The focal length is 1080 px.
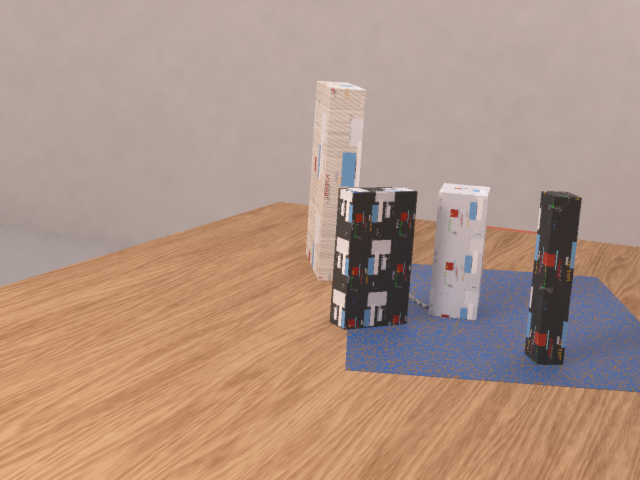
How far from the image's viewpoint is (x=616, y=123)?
4.535 meters

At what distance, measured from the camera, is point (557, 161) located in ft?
15.338

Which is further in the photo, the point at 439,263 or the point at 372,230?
the point at 439,263

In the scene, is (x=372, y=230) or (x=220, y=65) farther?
(x=220, y=65)

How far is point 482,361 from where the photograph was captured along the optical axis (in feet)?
4.179

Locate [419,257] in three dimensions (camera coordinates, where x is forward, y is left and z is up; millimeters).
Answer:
(1863, -172, -30)

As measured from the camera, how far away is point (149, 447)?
95.3 centimetres

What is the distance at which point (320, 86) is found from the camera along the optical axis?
1.713 metres

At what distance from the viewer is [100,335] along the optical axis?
1280mm

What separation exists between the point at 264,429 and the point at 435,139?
4.007 metres

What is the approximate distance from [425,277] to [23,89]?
4800 mm

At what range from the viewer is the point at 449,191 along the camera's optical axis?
1446mm

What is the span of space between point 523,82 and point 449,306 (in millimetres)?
3403

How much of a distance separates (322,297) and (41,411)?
1.918ft

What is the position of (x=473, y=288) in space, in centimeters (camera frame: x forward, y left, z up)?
(145.2, -20.7, -6.5)

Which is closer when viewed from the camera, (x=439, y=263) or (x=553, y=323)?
(x=553, y=323)

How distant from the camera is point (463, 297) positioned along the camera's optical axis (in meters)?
1.456

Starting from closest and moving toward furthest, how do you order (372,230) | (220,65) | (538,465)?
(538,465) → (372,230) → (220,65)

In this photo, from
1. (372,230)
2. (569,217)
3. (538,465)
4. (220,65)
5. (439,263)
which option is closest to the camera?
(538,465)

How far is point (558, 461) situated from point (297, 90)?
4.358 meters

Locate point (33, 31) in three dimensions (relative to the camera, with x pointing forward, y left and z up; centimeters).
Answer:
(595.6, 158.5, 115.4)

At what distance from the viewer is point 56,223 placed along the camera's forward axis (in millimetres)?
6068

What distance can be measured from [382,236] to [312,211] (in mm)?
392
